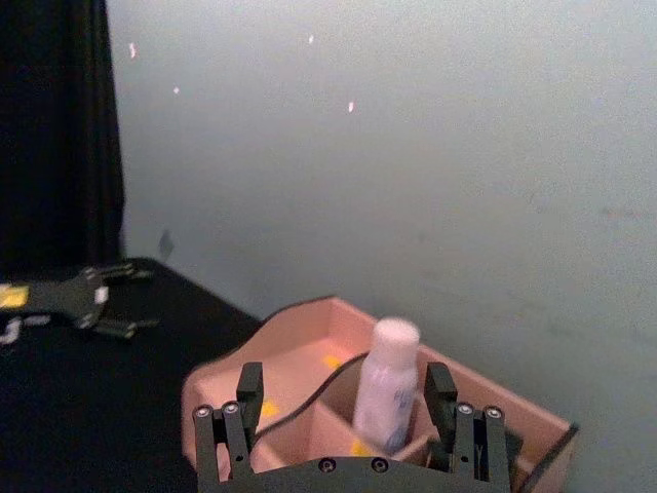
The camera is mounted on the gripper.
Does the width of the pale cap at (396, 341) exceed 70mm? Reply YES or NO.
Answer:
NO
hey which is further back, the pale cap at (396, 341) or the tiered storage box at (308, 348)
Tell me briefly.
Answer:
the tiered storage box
